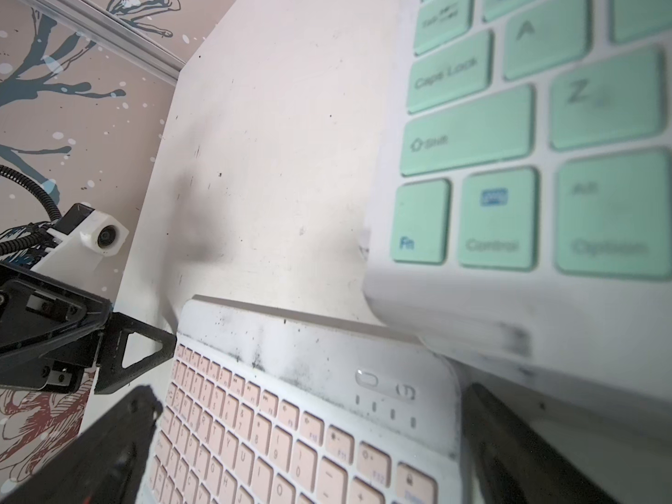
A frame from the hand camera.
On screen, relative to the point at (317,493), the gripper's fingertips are higher.
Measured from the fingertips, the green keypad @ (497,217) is 72 mm away.
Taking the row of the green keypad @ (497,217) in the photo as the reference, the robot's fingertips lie below it.
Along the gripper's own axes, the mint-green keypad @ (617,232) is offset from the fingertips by 49 mm right, 65 mm up and 19 mm back.
